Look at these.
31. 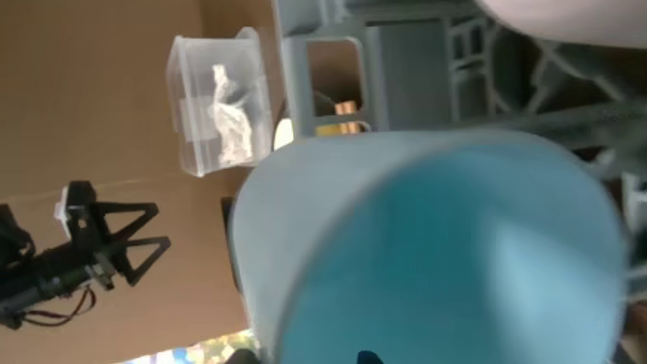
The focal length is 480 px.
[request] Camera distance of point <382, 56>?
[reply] The depth is 23.1 centimetres.
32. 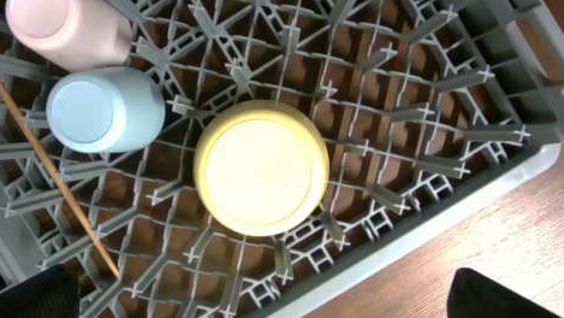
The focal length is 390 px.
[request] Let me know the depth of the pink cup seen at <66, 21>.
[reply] About 27.1 centimetres.
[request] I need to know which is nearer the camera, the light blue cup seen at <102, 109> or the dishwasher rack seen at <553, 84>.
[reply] The light blue cup, it seems.
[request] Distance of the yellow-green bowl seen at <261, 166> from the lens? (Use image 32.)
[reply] 29.7 centimetres or so.
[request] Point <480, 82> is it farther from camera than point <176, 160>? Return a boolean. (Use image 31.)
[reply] False
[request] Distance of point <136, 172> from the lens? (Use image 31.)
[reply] Looks like 102.9 centimetres.
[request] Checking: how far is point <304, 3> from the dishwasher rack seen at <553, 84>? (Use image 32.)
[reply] I'd say 22.3 centimetres.
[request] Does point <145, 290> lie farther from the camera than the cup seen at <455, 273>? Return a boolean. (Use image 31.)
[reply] True
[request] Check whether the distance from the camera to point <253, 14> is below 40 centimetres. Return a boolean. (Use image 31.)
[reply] False
